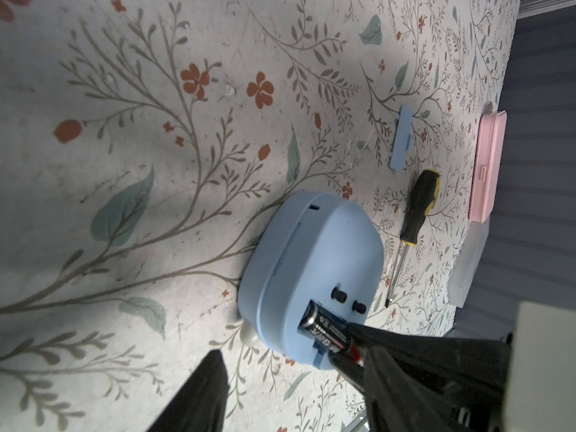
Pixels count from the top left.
**Question:** which is deeper the surface at (455, 97) or the surface at (520, 234)
**Answer:** The surface at (520, 234).

**Question:** For my depth test, please say which of the surface at (94, 155) and the surface at (251, 386) is the farther object.
**Answer:** The surface at (251, 386).

**Question:** Can you tell how far the surface at (198, 151) is from the camera?
**Answer:** ~116 mm.

